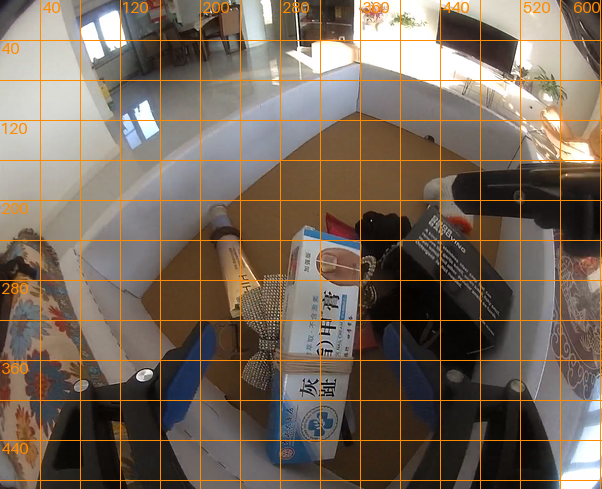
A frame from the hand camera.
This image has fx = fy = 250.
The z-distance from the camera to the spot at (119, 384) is fifty-eight millimetres.
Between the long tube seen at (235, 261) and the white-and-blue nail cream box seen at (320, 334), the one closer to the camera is the white-and-blue nail cream box.
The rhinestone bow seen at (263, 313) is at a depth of one hundred fifty-four millimetres.
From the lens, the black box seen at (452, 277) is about one hundred forty-three millimetres away.
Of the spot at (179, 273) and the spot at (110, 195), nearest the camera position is the spot at (179, 273).
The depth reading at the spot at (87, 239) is one hundred fifty millimetres.
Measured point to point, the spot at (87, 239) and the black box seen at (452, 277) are two hundred eighty-two millimetres apart.
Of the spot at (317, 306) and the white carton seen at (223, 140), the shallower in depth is the spot at (317, 306).
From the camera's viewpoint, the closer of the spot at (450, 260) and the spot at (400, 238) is the spot at (450, 260).
